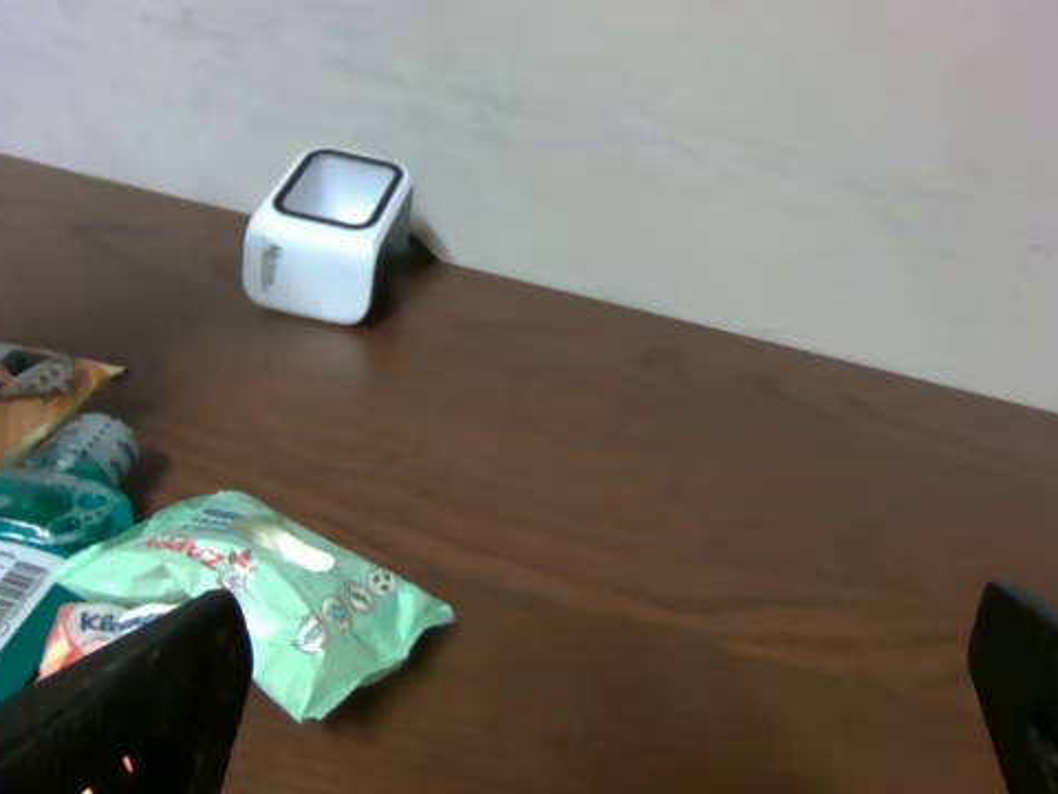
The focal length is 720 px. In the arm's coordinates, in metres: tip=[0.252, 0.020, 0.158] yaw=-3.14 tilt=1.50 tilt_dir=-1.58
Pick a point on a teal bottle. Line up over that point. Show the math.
Teal bottle: at (9, 530)
Spot straight below the gripper: below the image
Error right in the image ≈ -0.189 m
Error up in the image ≈ 0.126 m
Image right, in the arm's axes = (cos(yaw), sin(yaw)) = (cos(-3.14), sin(-3.14)) = (-1.000, -0.002)
Image up, in the arm's axes = (-sin(yaw), cos(yaw)) = (0.002, -1.000)
Move = error right × image right + error up × image up = -0.189 × (-1.000, -0.002) + 0.126 × (0.002, -1.000) = (0.189, -0.126) m
New position = tip + move = (0.252, 0.020) + (0.189, -0.126) = (0.441, -0.106) m
Length of the move = √(0.189² + (-0.126)²) = 0.227 m
Already lined up (within 0.02 m)? 0.227 ≥ 0.02, so no
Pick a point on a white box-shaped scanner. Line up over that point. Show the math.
White box-shaped scanner: at (329, 234)
Spot straight below the gripper: below the image
Error right in the image ≈ -0.163 m
Error up in the image ≈ 0.382 m
Image right, in the arm's axes = (cos(yaw), sin(yaw)) = (cos(-3.14), sin(-3.14)) = (-1.000, -0.002)
Image up, in the arm's axes = (-sin(yaw), cos(yaw)) = (0.002, -1.000)
Move = error right × image right + error up × image up = -0.163 × (-1.000, -0.002) + 0.382 × (0.002, -1.000) = (0.164, -0.382) m
New position = tip + move = (0.252, 0.020) + (0.164, -0.382) = (0.416, -0.362) m
Length of the move = √(0.164² + (-0.382)²) = 0.416 m
Already lined up (within 0.02 m)? 0.416 ≥ 0.02, so no
